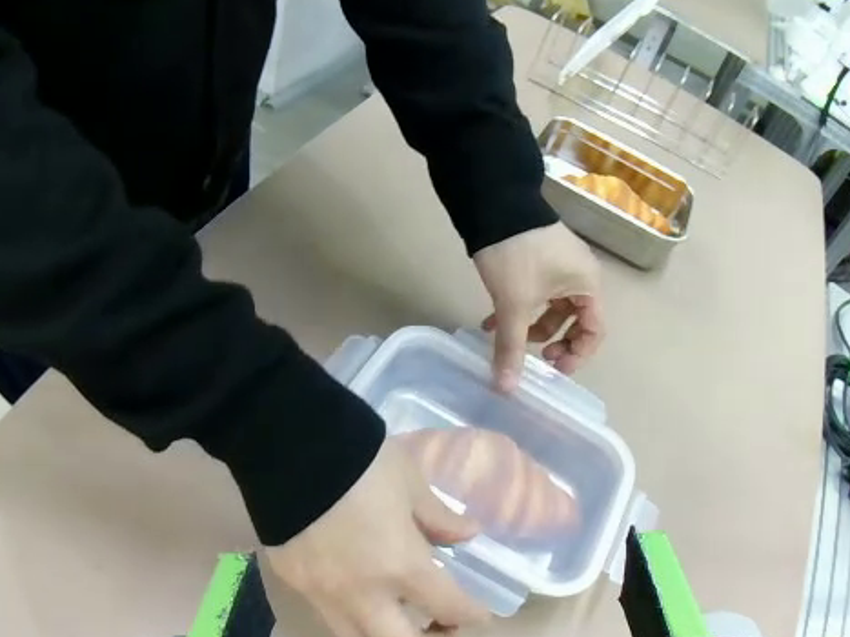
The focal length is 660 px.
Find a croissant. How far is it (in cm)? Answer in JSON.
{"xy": [475, 465], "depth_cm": 42.6}
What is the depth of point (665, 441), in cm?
53.4
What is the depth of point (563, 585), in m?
0.37
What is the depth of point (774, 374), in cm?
62.3
